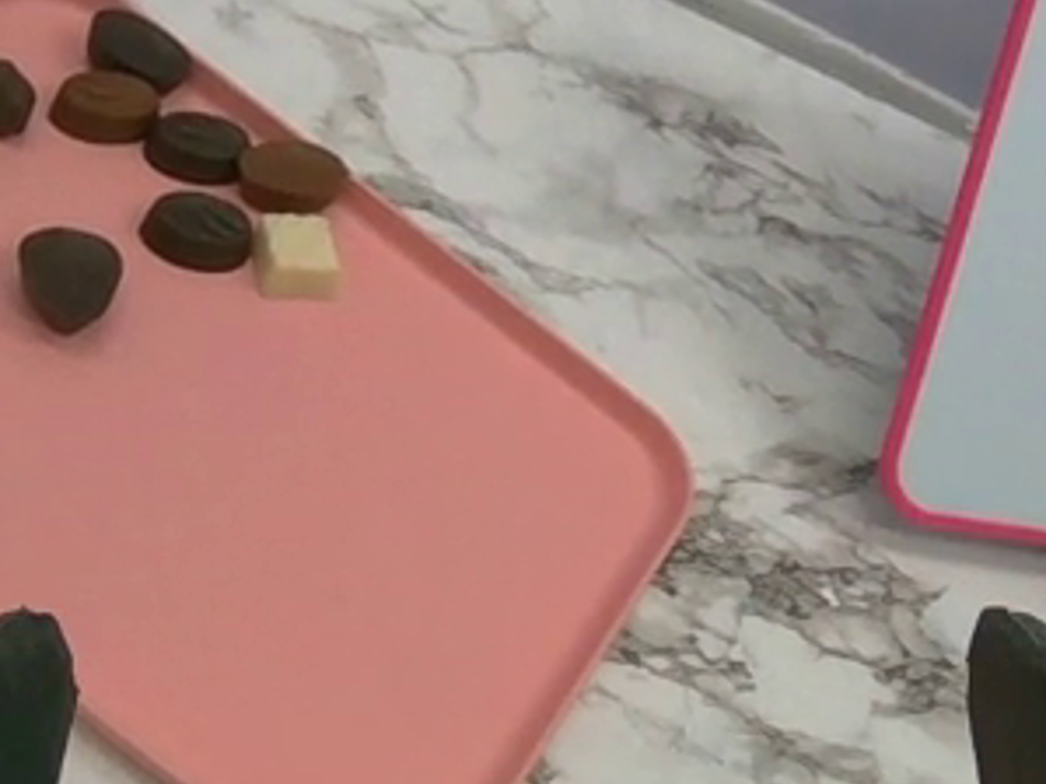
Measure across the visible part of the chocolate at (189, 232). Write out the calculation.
Physical span ≈ 3.6 cm
Opposite edges: (141, 232), (253, 232)
Span in the image = 253 − 141 = 112 px
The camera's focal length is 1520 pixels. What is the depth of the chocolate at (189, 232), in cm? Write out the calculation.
Distance = focal length × physical span ÷ span in the image = 1520 × 3.6 ÷ 112 = 48.9 cm
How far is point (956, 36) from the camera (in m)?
0.769
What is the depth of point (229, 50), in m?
0.571
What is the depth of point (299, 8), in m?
0.599
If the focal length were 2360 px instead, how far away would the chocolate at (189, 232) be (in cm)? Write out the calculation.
Distance = focal length × physical span ÷ span in the image = 2360 × 3.6 ÷ 112 = 75.9 cm
